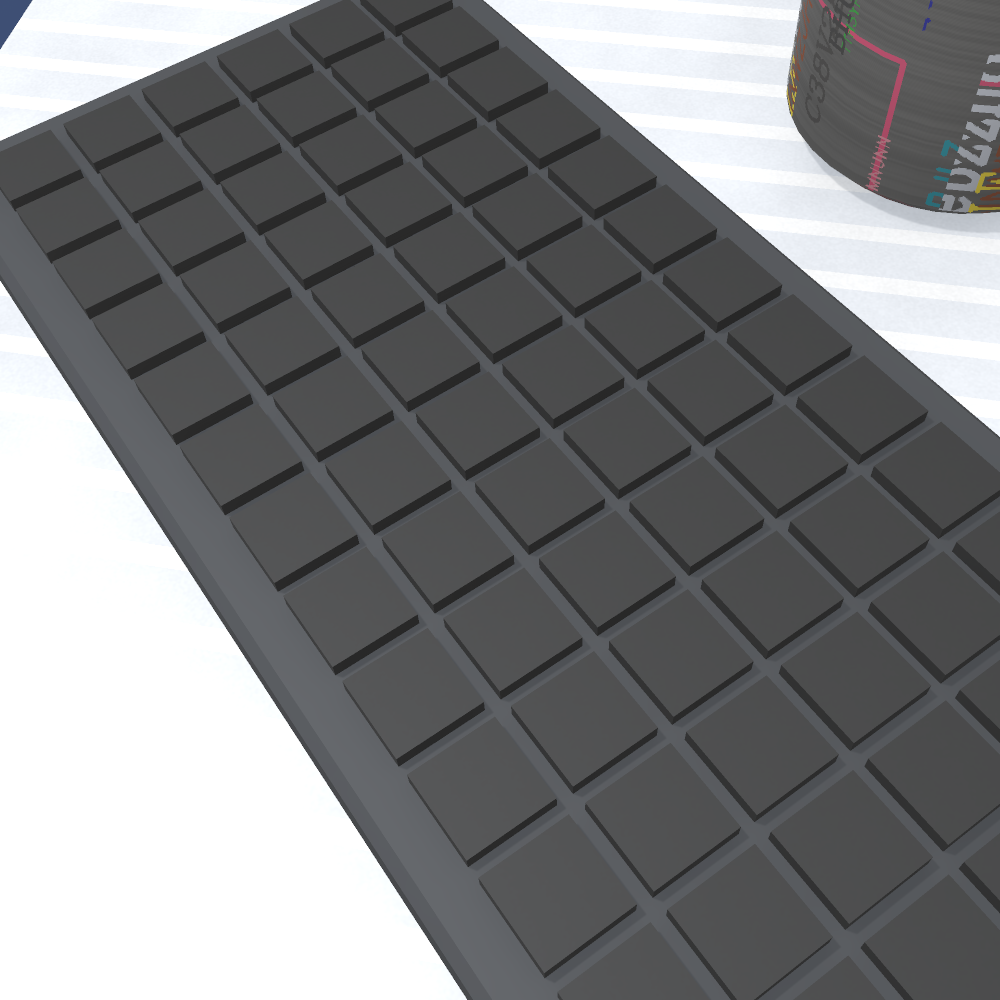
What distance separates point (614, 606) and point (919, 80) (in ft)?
0.404

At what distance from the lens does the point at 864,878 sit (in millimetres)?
176

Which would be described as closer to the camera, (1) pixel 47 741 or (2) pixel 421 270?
(1) pixel 47 741

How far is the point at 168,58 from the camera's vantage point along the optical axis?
1.031ft

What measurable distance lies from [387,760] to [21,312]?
0.134 m

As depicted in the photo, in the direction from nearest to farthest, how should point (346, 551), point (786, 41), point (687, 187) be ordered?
point (346, 551) → point (687, 187) → point (786, 41)

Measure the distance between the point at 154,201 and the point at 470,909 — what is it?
0.524 ft

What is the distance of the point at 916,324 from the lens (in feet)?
0.836

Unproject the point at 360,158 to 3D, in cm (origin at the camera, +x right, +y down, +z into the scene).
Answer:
(-2.9, -7.2, 26.5)

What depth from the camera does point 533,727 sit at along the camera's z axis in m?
0.191

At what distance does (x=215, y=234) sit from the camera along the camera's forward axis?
0.834 ft

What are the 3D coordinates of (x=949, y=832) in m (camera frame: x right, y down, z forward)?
(0.064, 0.047, 0.179)

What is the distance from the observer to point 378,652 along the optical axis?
0.666 feet

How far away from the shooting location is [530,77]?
27.7cm

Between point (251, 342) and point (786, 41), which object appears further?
point (786, 41)

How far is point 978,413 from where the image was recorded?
0.242 metres

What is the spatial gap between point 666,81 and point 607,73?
14 millimetres

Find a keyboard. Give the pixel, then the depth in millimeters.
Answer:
(542,509), 213 millimeters
